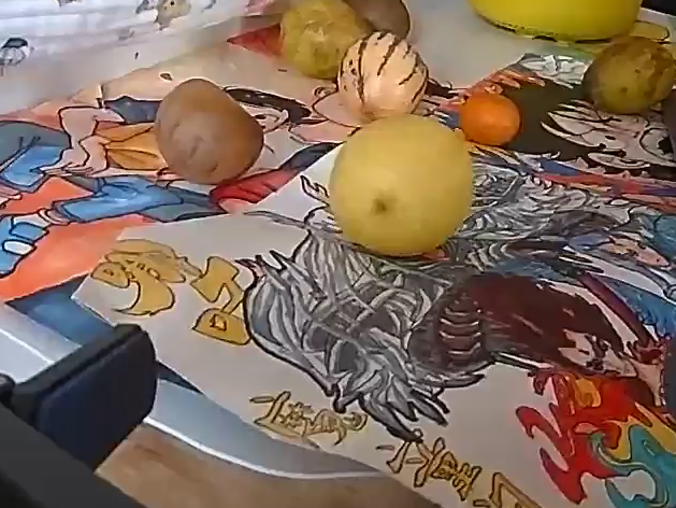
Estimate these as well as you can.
Suppose I mirror this picture across its vertical axis. Would the brown kiwi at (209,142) then appear on the right or left?

right

For a person standing where the camera is and facing the same way, which hand, right or left, is farther from the brown kiwi?

right

